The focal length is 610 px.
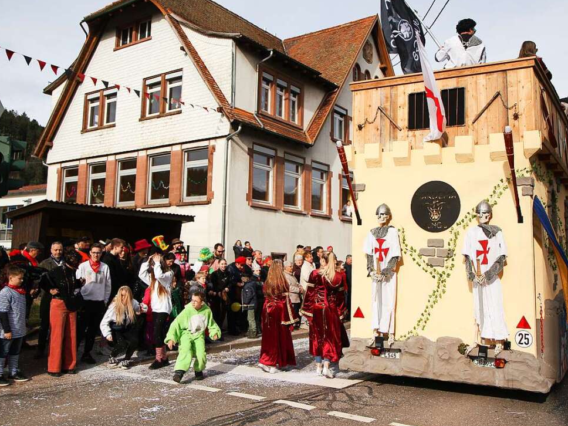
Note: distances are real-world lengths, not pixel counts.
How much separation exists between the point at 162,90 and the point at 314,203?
6.80 metres

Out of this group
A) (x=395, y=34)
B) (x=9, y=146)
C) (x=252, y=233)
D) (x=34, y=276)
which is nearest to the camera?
(x=9, y=146)

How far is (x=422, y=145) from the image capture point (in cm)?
846

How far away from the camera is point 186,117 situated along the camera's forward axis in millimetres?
20045

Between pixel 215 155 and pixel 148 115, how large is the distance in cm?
374

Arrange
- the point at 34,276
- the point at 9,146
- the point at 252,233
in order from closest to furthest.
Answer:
the point at 9,146, the point at 34,276, the point at 252,233

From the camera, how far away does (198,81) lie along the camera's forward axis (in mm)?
19788

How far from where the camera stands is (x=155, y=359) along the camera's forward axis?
9.62 meters

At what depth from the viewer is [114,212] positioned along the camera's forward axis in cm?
1583

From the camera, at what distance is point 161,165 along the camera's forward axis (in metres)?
20.8

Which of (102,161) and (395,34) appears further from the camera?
(102,161)

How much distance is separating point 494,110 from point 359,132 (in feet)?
6.26

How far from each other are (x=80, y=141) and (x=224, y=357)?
1523 centimetres

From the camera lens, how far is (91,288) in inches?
374

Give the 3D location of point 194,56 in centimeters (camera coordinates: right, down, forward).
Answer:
(-292, -512, 1981)

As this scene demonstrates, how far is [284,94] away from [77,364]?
13966mm

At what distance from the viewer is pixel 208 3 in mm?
24211

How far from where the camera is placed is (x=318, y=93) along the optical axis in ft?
75.3

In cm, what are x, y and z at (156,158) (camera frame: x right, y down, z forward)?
(-440, -188, 2103)

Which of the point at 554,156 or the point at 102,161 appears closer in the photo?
the point at 554,156

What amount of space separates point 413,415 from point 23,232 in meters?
12.2

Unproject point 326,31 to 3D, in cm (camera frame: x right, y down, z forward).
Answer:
(189, -805, 2693)

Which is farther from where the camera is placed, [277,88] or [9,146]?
[277,88]
